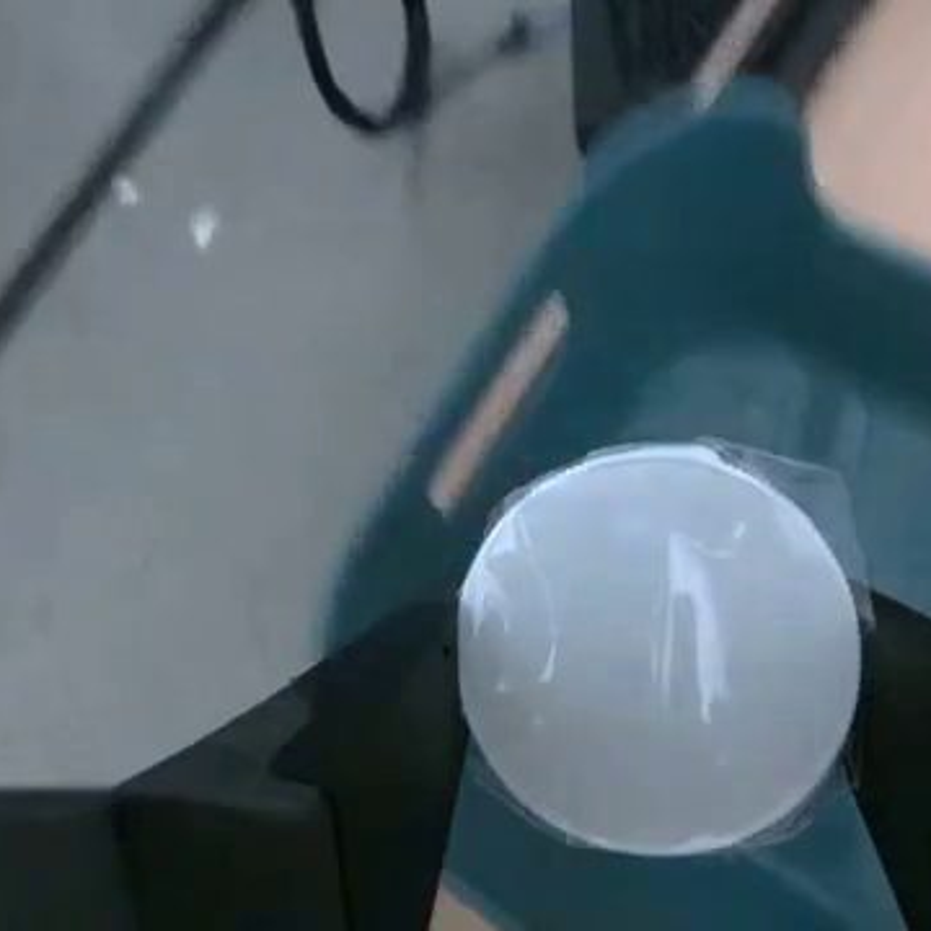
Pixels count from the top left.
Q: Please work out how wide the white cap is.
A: approx. 4.3 centimetres
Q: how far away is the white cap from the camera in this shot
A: approx. 9.0 centimetres
